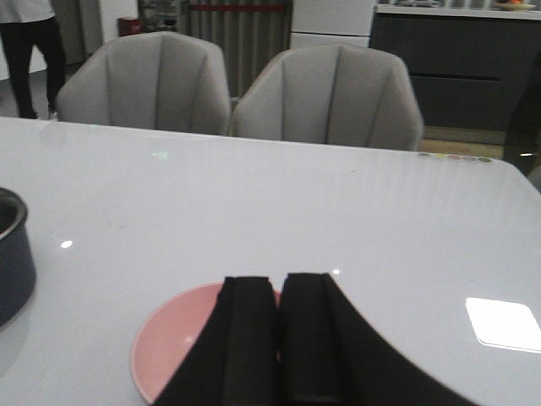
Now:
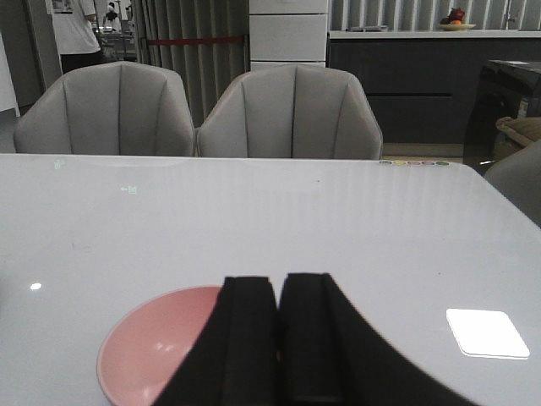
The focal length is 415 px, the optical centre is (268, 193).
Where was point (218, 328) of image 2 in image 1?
on the gripper
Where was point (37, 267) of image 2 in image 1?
[76, 241]
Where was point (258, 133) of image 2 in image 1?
[294, 113]
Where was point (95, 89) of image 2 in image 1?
[136, 59]
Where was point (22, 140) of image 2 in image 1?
[64, 106]
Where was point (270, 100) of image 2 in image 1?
[309, 80]
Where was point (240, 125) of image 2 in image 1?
[277, 104]
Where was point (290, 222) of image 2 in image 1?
[320, 213]
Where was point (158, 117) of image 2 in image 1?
[196, 92]
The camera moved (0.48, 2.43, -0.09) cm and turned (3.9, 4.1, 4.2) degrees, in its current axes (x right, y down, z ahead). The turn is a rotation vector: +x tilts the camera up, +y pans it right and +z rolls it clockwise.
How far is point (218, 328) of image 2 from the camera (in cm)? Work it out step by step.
In image 1: it moves with the camera, so can't triangulate
Estimated depth ≈ 8.7 cm
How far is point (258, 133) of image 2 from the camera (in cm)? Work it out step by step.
In image 1: (294, 113)
Lens distortion: small
Corrected for the turn = (294, 113) rotated by (-3.9, -4.1, -4.2) degrees = (259, 141)
Disparity in y = 141 − 133 = 8 px, too small to triangulate
Estimated depth ≈ 115.9 cm
